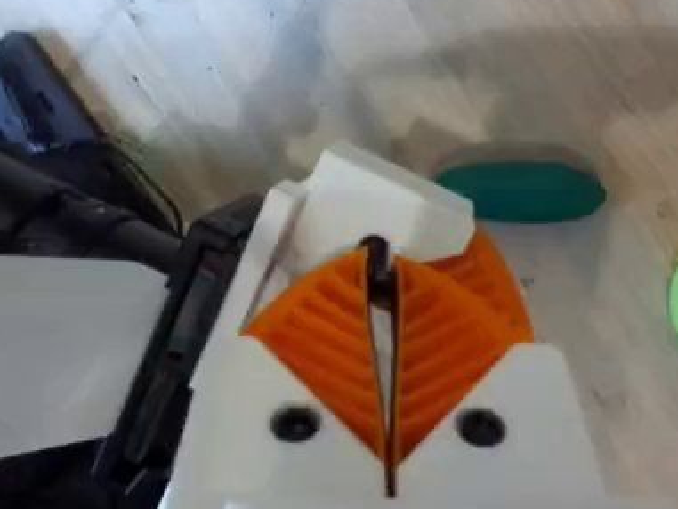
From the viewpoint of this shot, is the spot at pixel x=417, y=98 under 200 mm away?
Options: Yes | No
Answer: No
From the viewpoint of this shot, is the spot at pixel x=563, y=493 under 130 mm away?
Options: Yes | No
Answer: Yes
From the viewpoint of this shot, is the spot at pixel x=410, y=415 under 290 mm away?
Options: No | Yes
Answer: Yes
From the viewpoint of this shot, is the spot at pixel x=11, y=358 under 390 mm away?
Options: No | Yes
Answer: Yes
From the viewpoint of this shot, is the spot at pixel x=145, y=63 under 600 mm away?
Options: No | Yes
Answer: Yes
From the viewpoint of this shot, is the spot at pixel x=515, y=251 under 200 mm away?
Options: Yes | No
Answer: No
